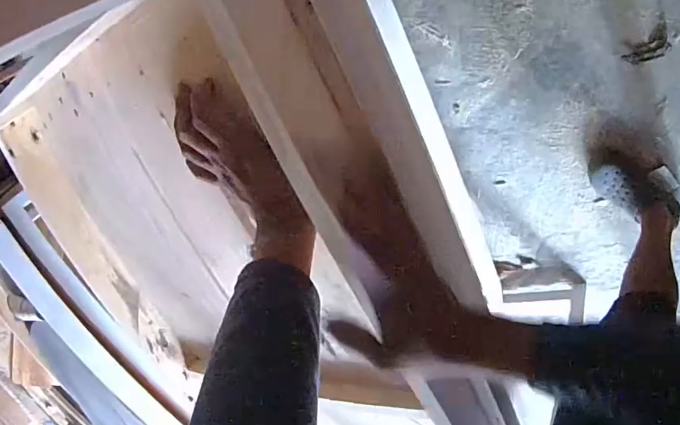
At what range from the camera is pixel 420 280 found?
402 mm

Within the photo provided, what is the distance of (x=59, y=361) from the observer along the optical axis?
4.618 ft

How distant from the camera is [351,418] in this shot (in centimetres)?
73.7

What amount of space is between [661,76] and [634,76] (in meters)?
0.066

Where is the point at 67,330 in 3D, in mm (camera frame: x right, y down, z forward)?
(-766, 347, 1205)

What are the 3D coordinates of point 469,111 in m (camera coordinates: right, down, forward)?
(0.324, -0.251, 1.190)

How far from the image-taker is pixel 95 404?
1.479m

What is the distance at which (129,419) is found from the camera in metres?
1.378

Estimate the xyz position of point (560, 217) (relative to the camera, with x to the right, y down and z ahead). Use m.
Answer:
(0.598, 0.024, 1.248)

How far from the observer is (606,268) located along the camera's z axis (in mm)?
1267

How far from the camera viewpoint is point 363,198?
1.270ft

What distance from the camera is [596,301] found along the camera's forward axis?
49.39 inches

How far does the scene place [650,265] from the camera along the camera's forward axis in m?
0.893
